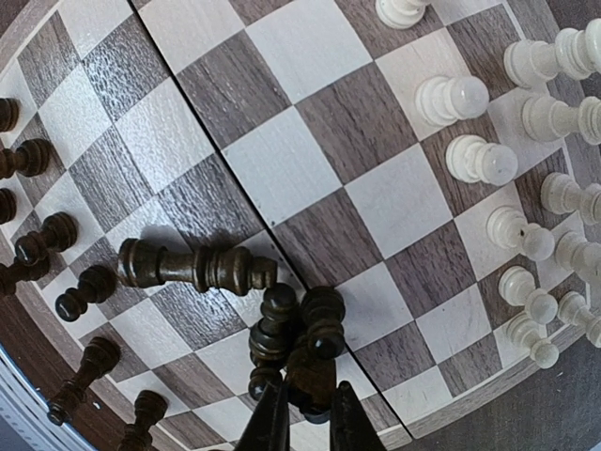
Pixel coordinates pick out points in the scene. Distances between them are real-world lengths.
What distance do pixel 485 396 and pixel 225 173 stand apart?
167mm

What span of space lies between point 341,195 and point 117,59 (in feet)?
0.306

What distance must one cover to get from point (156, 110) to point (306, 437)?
0.164 meters

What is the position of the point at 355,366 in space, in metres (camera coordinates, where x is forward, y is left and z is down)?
(0.125, -0.021, 0.061)

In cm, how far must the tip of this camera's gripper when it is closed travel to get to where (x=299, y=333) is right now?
2.3

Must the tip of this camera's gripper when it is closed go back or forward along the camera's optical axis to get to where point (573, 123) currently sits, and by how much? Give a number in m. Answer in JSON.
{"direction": "back", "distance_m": 0.019}

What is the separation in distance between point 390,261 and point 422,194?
0.026 m

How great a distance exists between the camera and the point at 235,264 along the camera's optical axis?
97 mm

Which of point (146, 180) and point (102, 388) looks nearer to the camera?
point (146, 180)

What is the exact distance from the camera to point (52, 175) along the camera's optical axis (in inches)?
3.97

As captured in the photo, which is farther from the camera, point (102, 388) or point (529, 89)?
point (102, 388)

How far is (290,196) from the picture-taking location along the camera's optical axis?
104 millimetres

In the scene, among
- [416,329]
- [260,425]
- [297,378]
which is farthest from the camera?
[416,329]

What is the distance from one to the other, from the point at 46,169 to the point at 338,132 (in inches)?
4.62

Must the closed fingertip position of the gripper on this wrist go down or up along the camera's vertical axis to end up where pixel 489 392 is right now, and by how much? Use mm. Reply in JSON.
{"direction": "down", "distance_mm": 36}

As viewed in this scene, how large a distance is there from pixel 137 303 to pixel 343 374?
0.301 feet

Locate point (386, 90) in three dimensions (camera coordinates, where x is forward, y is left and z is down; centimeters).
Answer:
(9.4, -2.6, -4.2)

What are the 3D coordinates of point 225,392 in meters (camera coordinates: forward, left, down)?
(0.130, 0.037, 0.078)

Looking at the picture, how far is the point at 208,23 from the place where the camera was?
0.087m

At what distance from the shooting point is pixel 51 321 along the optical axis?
4.83 inches

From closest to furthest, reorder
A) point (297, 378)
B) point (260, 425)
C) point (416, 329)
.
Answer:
point (260, 425) → point (297, 378) → point (416, 329)

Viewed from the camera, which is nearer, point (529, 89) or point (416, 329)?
point (529, 89)

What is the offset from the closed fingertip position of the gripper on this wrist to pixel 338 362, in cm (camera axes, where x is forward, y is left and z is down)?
(3.1, -1.2, 0.3)

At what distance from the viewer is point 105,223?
107 mm

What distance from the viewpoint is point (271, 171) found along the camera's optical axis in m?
0.101

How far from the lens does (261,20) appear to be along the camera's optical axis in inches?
3.43

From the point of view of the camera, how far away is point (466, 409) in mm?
137
